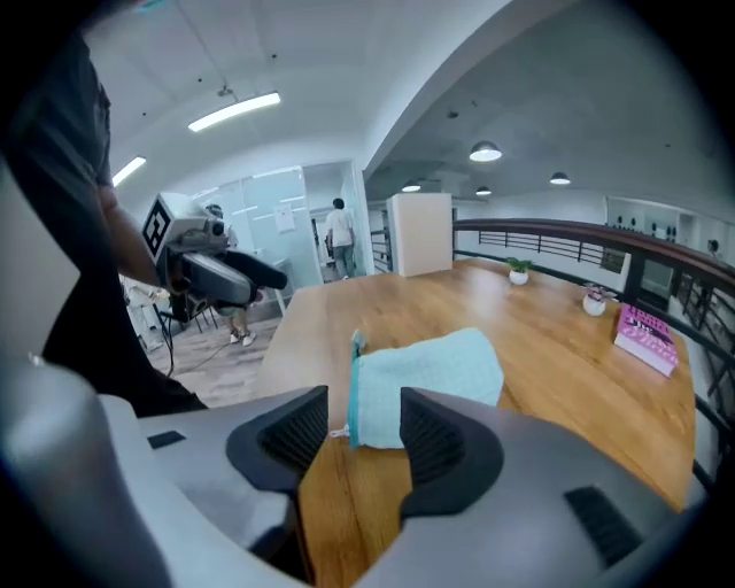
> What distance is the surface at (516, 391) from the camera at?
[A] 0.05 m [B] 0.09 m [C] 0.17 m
[C] 0.17 m
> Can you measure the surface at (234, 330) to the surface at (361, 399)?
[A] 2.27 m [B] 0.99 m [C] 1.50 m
[A] 2.27 m
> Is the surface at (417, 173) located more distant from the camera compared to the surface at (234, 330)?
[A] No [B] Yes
[B] Yes
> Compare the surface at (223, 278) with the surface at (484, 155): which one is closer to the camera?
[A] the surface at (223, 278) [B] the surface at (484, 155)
[A] the surface at (223, 278)
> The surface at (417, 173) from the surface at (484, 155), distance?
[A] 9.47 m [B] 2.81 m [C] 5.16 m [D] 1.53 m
[B] 2.81 m
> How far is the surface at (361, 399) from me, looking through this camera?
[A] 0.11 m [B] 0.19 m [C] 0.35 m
[B] 0.19 m
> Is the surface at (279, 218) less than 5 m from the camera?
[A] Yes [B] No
[A] Yes
